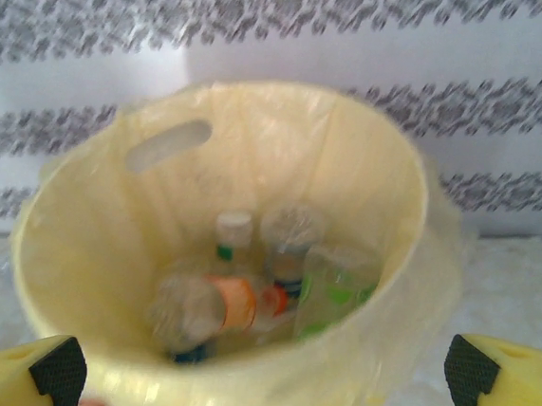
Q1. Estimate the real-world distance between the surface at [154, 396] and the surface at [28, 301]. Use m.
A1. Approximately 0.091 m.

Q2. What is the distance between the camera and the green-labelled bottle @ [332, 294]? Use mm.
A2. Approximately 308 mm.

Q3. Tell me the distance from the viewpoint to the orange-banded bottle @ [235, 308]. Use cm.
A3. Approximately 32.8 cm.

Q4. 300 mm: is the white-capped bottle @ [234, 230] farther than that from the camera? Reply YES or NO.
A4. YES.

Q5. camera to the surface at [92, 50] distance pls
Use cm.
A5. Approximately 42.4 cm.

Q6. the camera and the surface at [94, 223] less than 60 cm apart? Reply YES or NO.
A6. YES.

